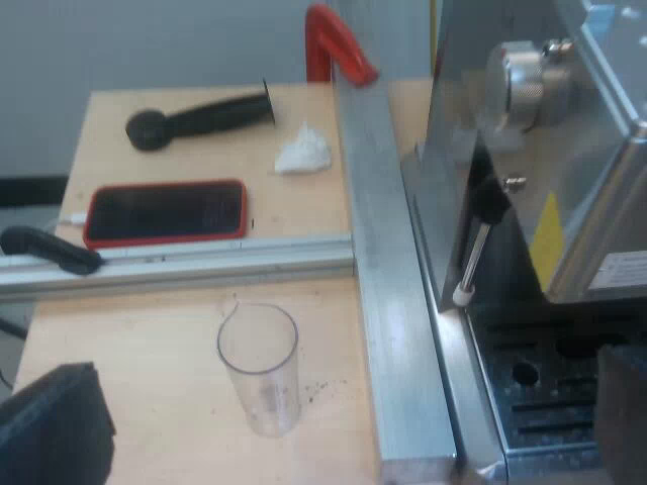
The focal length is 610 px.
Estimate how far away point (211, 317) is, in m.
0.533
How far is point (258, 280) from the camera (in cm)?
54.7
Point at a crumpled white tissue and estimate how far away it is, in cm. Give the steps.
Position in the image: (304, 152)
Endpoints: (280, 150), (328, 145)
Size in pixels = √((328 - 280)² + (150 - 145)²) = 48 px
True size ≈ 5.0 cm
Distance = focal length × true size / size in pixels = 610 × 5.0 / 48 = 63.5 cm
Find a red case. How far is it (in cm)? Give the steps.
Position in the image: (166, 212)
Endpoints: (84, 219), (247, 206)
Size in pixels = √((247 - 84)² + (219 - 206)²) = 164 px
True size ≈ 15.1 cm
Distance = focal length × true size / size in pixels = 610 × 15.1 / 164 = 56.2 cm
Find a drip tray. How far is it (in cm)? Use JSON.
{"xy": [546, 399], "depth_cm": 42.5}
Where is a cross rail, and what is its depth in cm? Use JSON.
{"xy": [181, 261], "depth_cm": 53.4}
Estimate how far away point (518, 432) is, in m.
0.411
